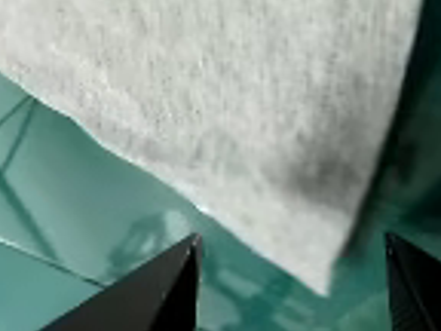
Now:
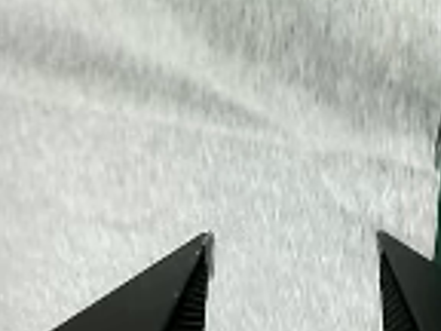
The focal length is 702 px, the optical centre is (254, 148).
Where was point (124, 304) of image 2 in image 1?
on the gripper
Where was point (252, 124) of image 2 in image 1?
out of view
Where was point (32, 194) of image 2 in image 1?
out of view
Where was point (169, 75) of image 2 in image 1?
out of view
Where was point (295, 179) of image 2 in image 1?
out of view
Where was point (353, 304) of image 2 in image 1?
out of view
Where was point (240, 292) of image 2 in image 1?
out of view
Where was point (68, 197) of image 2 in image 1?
out of view
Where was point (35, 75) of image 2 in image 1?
out of view
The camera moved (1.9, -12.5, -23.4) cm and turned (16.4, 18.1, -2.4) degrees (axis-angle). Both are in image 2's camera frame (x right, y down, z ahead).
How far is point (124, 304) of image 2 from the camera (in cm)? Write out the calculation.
In image 1: it moves with the camera, so can't triangulate
Estimated depth ≈ 12.6 cm
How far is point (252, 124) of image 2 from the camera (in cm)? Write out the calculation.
In image 1: out of view, so can't triangulate
Estimated depth ≈ 26.8 cm
